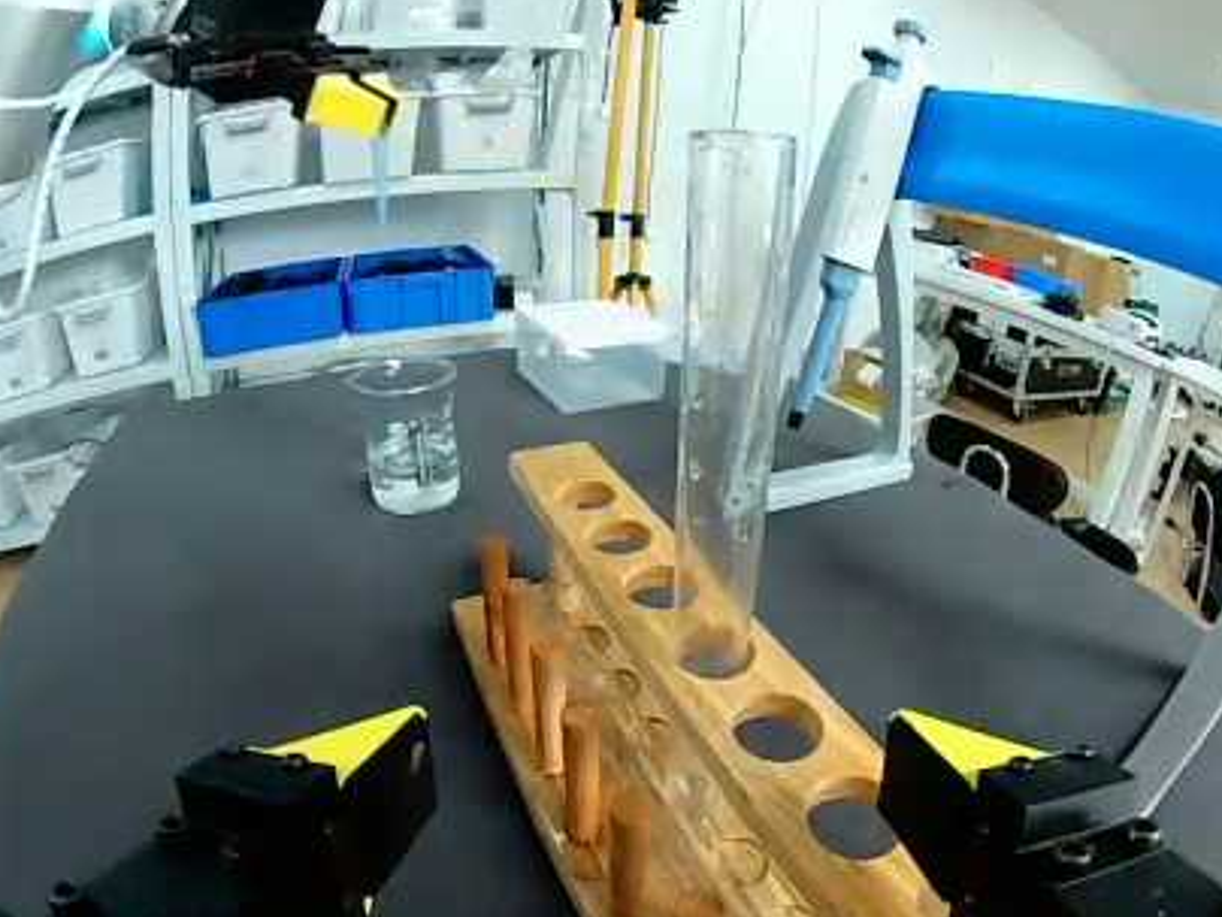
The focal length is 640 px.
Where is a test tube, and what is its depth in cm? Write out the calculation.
Pixel: (733, 367)
Endpoints: (677, 400), (780, 404)
Size in the image = sqrt((780 - 677)**2 + (404 - 400)**2) = 103 px
Actual size ~ 2.1 cm
Depth = focal length * actual size / size in the image = 640 * 2.1 / 103 = 13.0 cm
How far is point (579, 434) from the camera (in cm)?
49.1
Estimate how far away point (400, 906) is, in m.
0.163
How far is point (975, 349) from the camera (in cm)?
295.7
